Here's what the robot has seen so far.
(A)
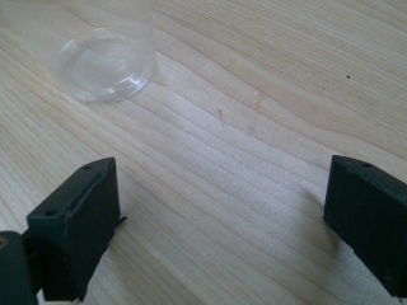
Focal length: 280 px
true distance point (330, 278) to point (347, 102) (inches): 3.1
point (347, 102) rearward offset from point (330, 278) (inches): 1.5
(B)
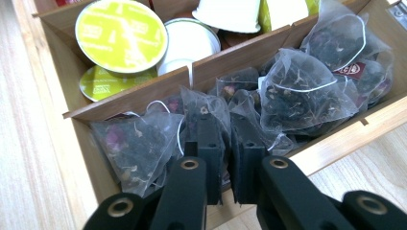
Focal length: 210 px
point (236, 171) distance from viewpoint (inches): 3.1
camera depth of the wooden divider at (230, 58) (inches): 4.9
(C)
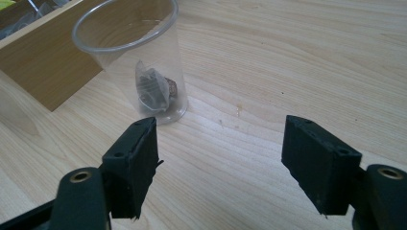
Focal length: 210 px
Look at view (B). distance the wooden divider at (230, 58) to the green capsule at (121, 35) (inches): 2.6
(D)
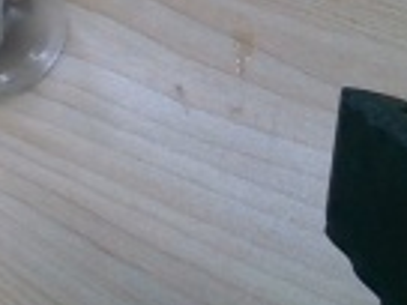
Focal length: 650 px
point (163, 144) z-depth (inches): 6.6
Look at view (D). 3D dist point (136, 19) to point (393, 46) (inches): 2.7
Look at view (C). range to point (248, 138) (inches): 7.0
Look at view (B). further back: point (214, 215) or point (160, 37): point (160, 37)
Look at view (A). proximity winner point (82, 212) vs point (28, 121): point (82, 212)
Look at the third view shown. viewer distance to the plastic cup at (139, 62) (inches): 5.1
